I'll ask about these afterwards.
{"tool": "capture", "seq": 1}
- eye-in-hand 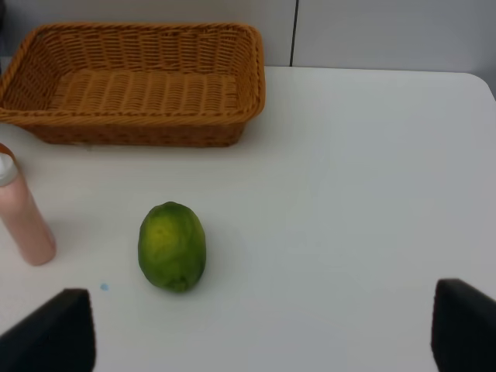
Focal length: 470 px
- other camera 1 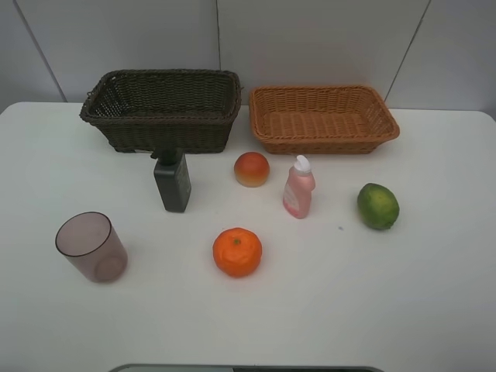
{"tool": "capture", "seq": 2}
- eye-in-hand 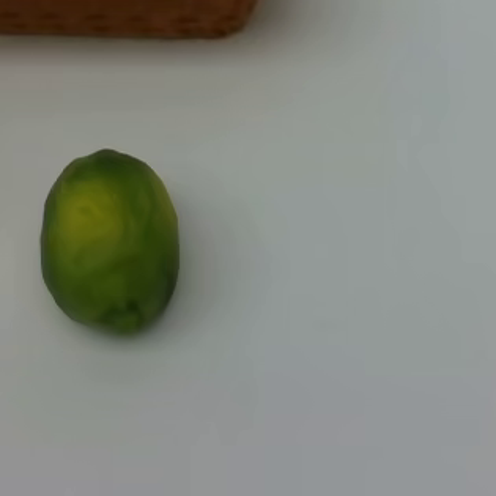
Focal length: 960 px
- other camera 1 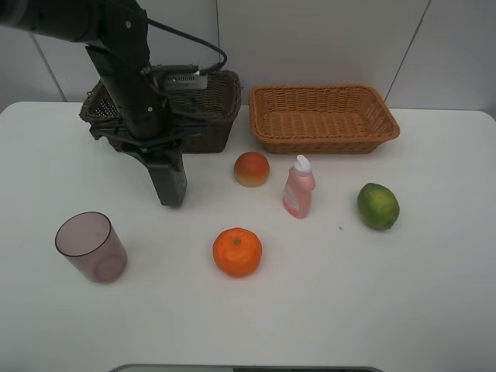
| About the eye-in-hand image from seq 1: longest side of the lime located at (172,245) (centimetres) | 8 |
